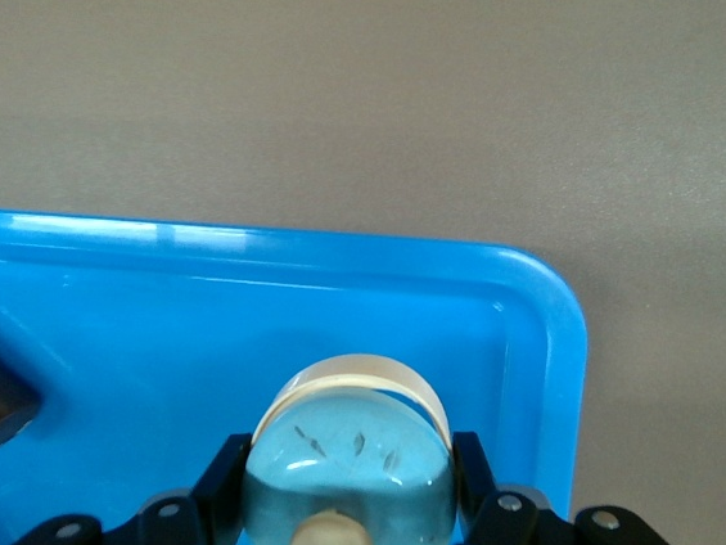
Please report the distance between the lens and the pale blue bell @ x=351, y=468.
4.6 inches.
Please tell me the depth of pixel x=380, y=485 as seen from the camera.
4.5 inches.
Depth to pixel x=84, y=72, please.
8.7 inches.
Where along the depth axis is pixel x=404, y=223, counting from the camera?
8.1 inches.
